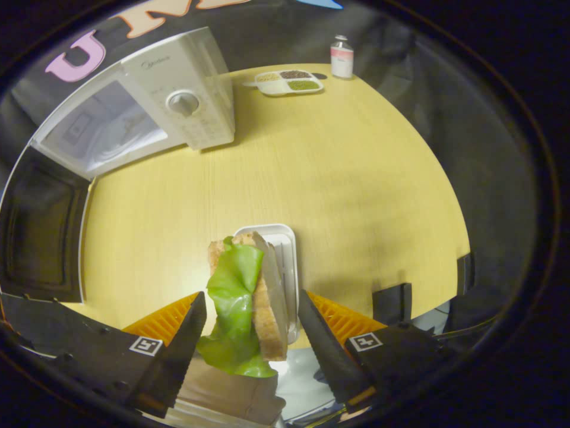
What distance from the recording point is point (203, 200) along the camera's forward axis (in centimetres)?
28.2

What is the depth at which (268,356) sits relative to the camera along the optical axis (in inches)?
3.93

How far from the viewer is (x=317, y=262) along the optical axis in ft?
0.808

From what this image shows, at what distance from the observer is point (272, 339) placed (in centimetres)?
10.3

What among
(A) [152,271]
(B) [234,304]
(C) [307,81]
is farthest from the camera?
(C) [307,81]

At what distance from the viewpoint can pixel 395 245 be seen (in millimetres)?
250

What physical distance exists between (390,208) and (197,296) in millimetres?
290

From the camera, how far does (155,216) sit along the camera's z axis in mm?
274

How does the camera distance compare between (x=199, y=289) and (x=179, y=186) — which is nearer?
(x=199, y=289)

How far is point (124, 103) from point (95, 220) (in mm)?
421

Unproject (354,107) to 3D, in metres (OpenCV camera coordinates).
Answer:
(0.175, -0.272, 0.350)

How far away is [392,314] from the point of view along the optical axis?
19.0 centimetres

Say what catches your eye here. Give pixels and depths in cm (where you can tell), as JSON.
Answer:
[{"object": "microwave", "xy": [177, 89], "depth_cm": 16.5}, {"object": "table", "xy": [344, 178], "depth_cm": 28.9}, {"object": "small bottle", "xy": [342, 56]}, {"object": "sectioned dish", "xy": [287, 81], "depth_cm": 37.9}, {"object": "small white tray", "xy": [282, 249]}]

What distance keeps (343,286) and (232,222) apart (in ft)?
0.620

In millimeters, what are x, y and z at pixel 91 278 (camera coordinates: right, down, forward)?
(-414, 164, 224)

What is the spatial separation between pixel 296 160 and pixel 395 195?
181mm

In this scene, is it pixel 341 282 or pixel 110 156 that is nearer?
pixel 341 282

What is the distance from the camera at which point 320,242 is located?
256mm
